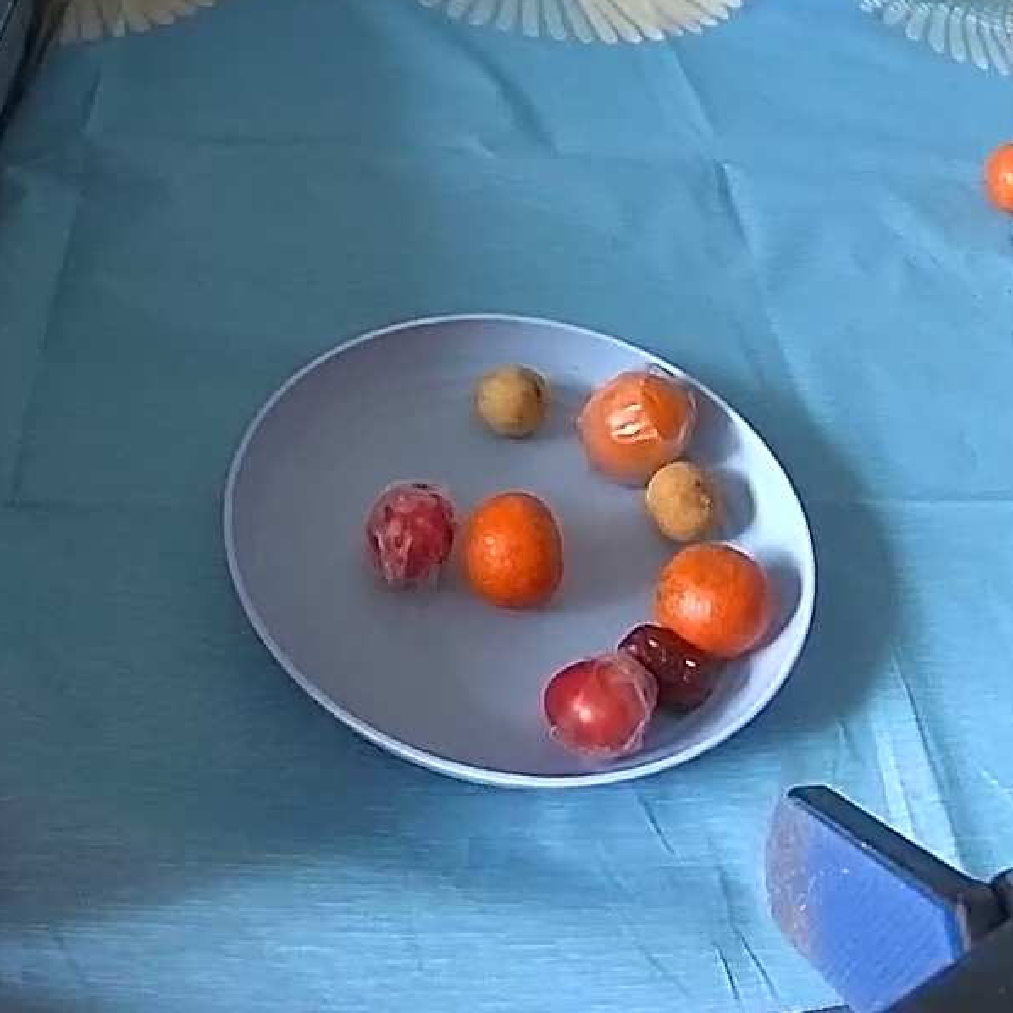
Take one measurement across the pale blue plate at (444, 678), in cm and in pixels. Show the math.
Physical size ≈ 19.7 cm
Endpoints: (226, 544), (812, 557)
Size in the image = √((812 − 226)² + (557 − 544)²) = 586 px
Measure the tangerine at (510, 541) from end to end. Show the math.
Physical size ≈ 3.7 cm
Endpoints: (506, 494), (516, 608)
Size in the image = √((516 − 506)² + (608 − 494)²) = 114 px
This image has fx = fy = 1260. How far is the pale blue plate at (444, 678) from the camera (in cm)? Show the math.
Distance = focal length × physical size / size in the image = 1260 × 19.7 / 586 = 42.4 cm
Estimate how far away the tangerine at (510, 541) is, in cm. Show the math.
Distance = focal length × physical size / size in the image = 1260 × 3.7 / 114 = 40.9 cm
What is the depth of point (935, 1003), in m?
0.076
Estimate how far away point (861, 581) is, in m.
0.434
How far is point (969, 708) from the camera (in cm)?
39.8
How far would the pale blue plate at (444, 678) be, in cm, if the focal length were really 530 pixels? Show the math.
Distance = focal length × physical size / size in the image = 530 × 19.7 / 586 = 17.8 cm
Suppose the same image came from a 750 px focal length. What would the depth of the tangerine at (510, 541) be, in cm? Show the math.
Distance = focal length × physical size / size in the image = 750 × 3.7 / 114 = 24.3 cm
